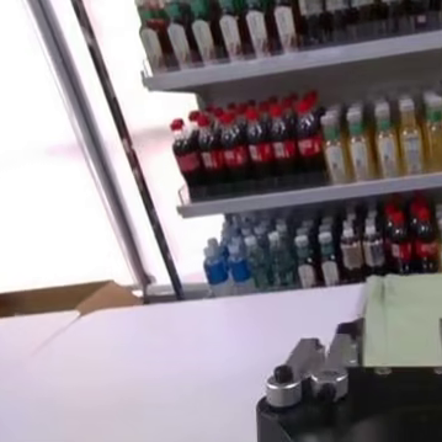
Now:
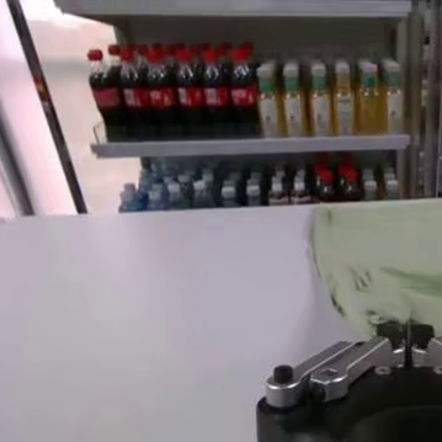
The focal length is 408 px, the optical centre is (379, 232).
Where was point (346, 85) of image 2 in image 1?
[412, 122]
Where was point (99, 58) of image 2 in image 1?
[180, 127]
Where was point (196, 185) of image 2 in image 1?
[271, 236]
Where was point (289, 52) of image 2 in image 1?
[355, 93]
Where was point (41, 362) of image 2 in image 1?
out of view
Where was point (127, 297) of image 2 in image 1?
[161, 422]
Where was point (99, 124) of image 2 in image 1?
[182, 187]
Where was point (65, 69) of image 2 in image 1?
[160, 136]
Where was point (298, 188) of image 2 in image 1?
[369, 232]
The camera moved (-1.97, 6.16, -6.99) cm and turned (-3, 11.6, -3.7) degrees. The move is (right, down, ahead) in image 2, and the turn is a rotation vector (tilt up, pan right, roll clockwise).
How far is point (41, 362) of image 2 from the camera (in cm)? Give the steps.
Match in image 1: out of view, so can't triangulate
Estimated depth ≈ 27.7 cm
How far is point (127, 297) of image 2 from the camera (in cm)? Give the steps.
Match in image 1: (161, 422)
Lens distortion: small
Without the rotation = (161, 422) rotated by (3, -11.6, 3.7) degrees = (34, 403)
Disparity in y = 403 − 297 = 106 px
Pixels from centre = 403 − 232 = 171 px
Depth = (focal length × move down − pixels from centre × move ahead) / disparity = (408 × 6.16 − 171 × (-6.99)) / 106 = (2513.28 − (-1195.29)) / 106 = 3708.57 / 106 = 35.0 cm
